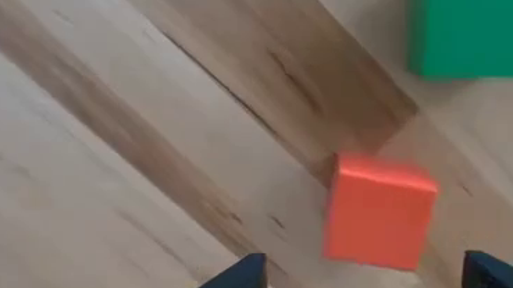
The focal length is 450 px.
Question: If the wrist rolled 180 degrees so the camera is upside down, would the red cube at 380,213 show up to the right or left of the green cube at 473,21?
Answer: right

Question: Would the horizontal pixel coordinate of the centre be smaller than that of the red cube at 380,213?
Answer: yes

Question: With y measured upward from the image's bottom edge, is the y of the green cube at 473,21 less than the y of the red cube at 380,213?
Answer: no

